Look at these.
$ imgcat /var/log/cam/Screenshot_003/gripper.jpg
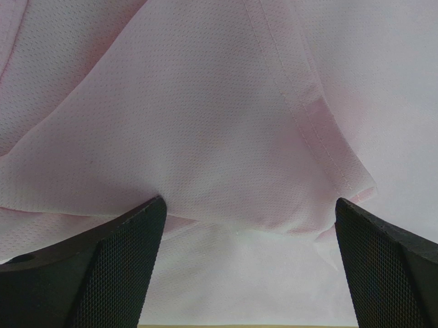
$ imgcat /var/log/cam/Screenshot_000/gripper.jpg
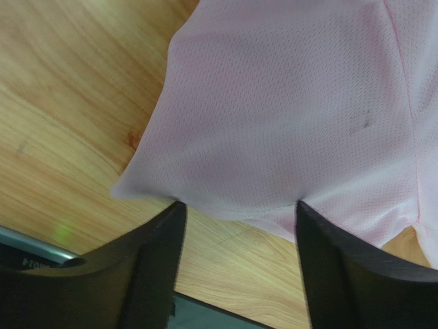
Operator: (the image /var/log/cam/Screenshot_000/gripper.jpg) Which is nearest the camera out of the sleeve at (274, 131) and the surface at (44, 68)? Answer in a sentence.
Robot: The surface at (44, 68) is nearer the lens.
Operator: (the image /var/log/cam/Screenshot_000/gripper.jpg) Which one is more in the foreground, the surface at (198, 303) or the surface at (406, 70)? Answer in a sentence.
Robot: That's the surface at (406, 70).
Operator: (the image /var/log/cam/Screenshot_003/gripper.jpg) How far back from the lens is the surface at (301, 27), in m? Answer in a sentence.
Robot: It's roughly 0.127 metres from the lens.
